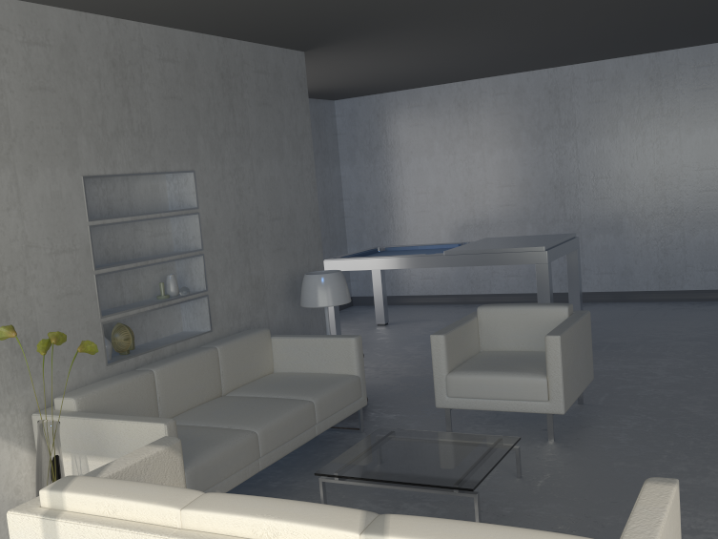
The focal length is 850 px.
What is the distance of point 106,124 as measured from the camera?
439cm

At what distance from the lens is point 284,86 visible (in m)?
6.03

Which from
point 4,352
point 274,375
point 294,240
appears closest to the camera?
point 4,352

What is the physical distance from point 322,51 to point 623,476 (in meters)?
3.80

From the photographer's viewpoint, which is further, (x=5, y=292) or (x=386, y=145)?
(x=386, y=145)

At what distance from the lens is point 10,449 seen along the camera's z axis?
3.75 metres

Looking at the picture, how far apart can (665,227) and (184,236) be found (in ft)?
18.2

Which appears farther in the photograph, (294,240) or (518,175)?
(518,175)

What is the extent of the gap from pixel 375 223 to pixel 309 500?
20.8 ft

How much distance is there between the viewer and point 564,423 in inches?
198

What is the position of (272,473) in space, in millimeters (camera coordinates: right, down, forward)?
(-468, 1102, 4520)

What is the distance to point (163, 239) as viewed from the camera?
5102mm

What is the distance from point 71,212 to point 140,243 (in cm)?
79

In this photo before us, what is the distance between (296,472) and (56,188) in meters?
1.92

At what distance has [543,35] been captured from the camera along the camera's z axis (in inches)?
265

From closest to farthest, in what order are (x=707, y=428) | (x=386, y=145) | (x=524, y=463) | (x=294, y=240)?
1. (x=524, y=463)
2. (x=707, y=428)
3. (x=294, y=240)
4. (x=386, y=145)

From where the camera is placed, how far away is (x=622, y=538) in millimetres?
2097

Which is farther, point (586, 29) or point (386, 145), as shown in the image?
point (386, 145)

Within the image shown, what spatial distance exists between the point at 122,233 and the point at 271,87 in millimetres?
1688

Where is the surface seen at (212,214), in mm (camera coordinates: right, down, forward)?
(-909, -342, 5199)

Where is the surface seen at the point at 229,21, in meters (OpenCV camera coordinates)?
(-0.75, -1.43, 4.90)

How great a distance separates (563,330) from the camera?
4740 mm

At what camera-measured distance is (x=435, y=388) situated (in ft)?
16.3
